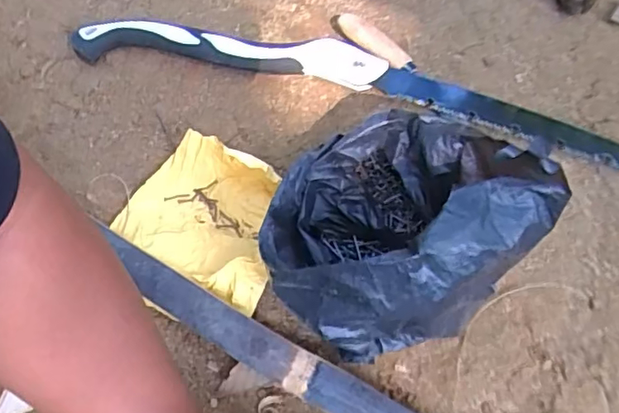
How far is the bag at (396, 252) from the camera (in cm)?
40.6
